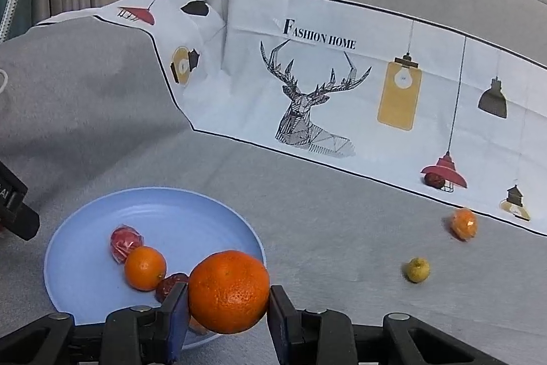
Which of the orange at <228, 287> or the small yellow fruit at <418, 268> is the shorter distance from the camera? orange
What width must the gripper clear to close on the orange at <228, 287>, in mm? 29
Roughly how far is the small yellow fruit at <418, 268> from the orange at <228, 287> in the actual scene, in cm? 30.0
